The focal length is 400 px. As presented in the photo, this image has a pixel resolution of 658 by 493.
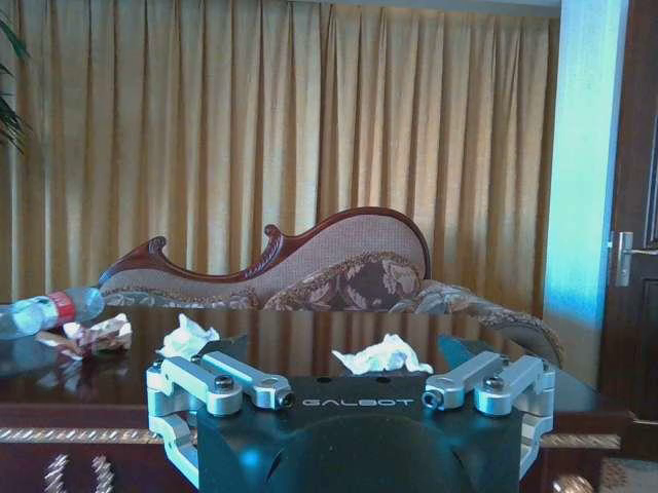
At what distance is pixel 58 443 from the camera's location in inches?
16.49

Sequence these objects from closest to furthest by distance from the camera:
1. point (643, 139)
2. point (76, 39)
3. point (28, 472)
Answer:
point (28, 472) → point (643, 139) → point (76, 39)

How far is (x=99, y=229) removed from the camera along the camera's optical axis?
249.5 centimetres

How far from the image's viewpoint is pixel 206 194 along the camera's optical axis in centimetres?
252.5

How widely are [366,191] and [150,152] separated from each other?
54.08 inches

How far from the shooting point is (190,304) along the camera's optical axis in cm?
179.2

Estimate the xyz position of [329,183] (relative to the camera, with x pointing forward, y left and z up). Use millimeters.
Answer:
(2576, -27, 417)

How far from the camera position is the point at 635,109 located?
1696 millimetres

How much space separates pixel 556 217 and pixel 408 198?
86.1 centimetres

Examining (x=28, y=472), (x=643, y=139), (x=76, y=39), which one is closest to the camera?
(x=28, y=472)

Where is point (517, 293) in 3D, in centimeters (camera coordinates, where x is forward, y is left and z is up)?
(268.1, -128.6, -30.0)

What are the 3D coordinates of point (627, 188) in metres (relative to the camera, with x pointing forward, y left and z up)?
(1.713, -1.297, 0.258)

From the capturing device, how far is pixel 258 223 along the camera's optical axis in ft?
8.37

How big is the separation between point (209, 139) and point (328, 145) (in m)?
0.74

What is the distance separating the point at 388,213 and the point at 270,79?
1181 millimetres

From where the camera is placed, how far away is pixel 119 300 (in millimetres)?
1709

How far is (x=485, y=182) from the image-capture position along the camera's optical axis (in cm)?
261.9

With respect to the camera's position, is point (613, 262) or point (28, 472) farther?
point (613, 262)

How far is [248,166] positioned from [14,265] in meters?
1.55

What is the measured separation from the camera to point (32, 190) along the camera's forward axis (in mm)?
2448

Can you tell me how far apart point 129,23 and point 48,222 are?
1313 mm

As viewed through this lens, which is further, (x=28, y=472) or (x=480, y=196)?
(x=480, y=196)

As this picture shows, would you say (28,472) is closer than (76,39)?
Yes
